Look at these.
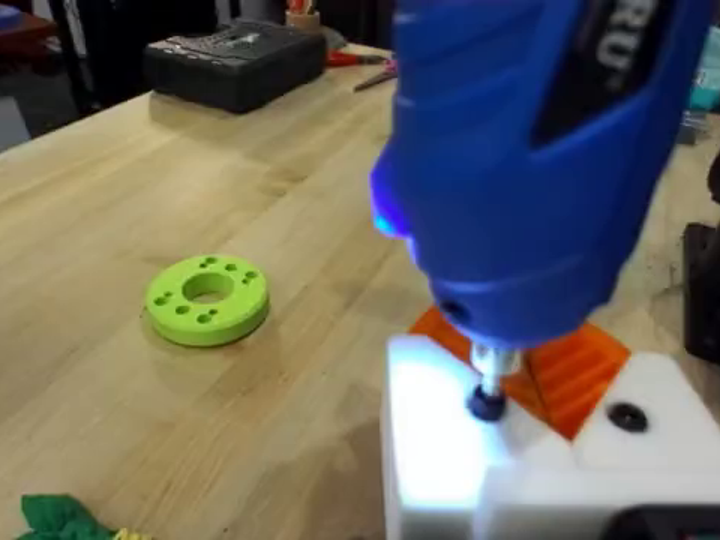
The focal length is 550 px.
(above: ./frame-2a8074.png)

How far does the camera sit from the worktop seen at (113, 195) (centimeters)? Around 54.6 cm.
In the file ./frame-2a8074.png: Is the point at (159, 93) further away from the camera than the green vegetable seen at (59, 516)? yes
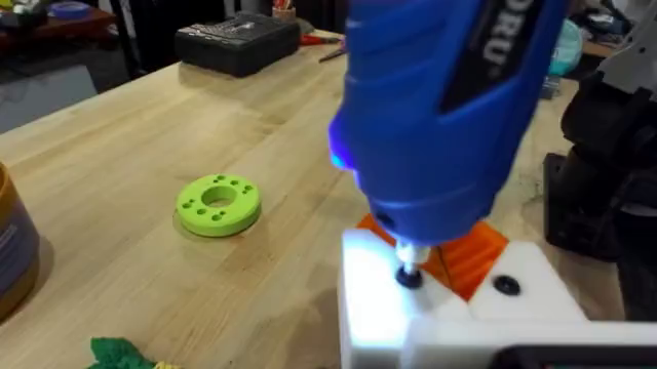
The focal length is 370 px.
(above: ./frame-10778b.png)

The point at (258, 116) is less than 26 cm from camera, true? no
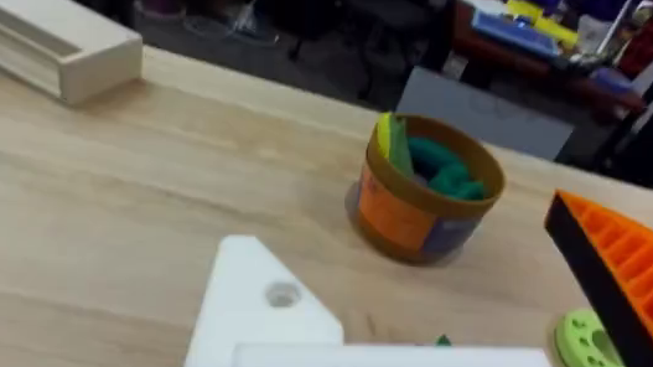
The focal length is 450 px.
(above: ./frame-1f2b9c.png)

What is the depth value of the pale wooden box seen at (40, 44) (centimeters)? About 50.6 cm from the camera.
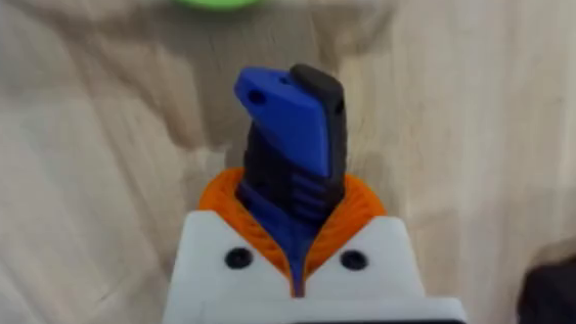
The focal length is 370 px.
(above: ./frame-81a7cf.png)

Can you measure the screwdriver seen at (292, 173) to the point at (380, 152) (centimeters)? Best guess: 12.2 cm.
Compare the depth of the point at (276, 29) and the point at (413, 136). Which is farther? The point at (413, 136) is further away.
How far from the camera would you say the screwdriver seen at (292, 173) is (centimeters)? Around 16.8 cm.
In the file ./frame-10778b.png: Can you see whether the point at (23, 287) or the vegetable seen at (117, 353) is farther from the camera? The point at (23, 287) is the more distant one.
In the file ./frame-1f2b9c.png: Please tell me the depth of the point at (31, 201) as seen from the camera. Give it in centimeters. That's 39.3 cm.
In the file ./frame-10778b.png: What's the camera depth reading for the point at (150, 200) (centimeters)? It's about 42.6 cm away.
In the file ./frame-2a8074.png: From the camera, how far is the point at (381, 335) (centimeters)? Close to 40.6 cm.
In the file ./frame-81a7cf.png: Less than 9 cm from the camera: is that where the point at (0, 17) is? no
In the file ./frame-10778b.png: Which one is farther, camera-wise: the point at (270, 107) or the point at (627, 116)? The point at (270, 107) is the more distant one.
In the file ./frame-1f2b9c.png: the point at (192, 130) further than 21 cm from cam yes
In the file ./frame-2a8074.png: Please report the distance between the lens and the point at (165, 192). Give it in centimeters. Roughly 55.4 cm.
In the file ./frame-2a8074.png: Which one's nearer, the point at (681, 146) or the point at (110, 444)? The point at (110, 444) is closest.
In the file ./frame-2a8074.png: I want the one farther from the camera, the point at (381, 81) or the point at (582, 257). The point at (381, 81), I'd say.
